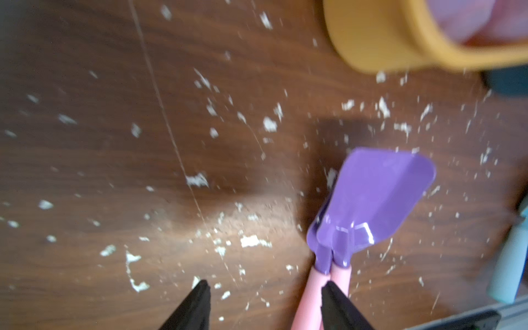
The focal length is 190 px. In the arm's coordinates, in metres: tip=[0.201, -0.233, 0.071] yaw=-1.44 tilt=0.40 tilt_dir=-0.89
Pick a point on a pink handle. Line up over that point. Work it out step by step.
Pink handle: pixel (307, 320)
Spot straight below the gripper: (239, 223)
Offset right in the picture ≈ 0.054 m
Offset up in the picture ≈ -0.090 m
Picture right, in the arm's axes = (cos(yaw), sin(yaw)) = (cos(-1.44), sin(-1.44)) = (0.130, -0.991)
Picture up, in the arm's axes = (-sin(yaw), cos(yaw)) = (0.991, 0.130)
Move = offset right · picture right + offset up · picture up = 0.054 · (0.130, -0.991) + (-0.090) · (0.991, 0.130) = (-0.082, -0.065) m
New position = tip + move = (0.201, -0.233) + (-0.082, -0.065) = (0.119, -0.298) m
Length of the move = √((-0.082)² + (-0.065)²) = 0.105 m
Already lined up (within 0.02 m)? 0.105 ≥ 0.02, so no
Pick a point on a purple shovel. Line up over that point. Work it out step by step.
Purple shovel: pixel (384, 179)
Spot straight below the gripper: (239, 223)
Offset right in the picture ≈ 0.103 m
Offset up in the picture ≈ 0.033 m
Picture right, in the arm's axes = (cos(yaw), sin(yaw)) = (cos(-1.44), sin(-1.44)) = (0.130, -0.991)
Picture up, in the arm's axes = (-sin(yaw), cos(yaw)) = (0.991, 0.130)
Move = offset right · picture right + offset up · picture up = 0.103 · (0.130, -0.991) + 0.033 · (0.991, 0.130) = (0.046, -0.098) m
New position = tip + move = (0.201, -0.233) + (0.046, -0.098) = (0.247, -0.331) m
Length of the move = √(0.046² + (-0.098)²) = 0.108 m
Already lined up (within 0.02 m)? 0.108 ≥ 0.02, so no
